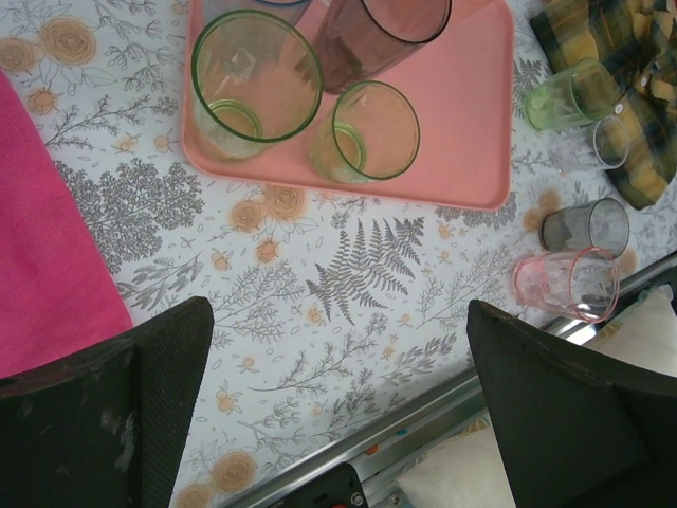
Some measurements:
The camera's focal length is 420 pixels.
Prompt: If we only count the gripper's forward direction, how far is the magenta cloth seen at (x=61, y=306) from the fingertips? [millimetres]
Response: 89

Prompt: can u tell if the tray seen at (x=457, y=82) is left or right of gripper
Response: right

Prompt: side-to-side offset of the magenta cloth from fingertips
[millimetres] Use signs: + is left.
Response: 212

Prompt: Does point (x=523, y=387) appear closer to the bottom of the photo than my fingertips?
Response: yes

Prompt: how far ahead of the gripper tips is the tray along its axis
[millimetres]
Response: 394

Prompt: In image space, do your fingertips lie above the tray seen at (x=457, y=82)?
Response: no

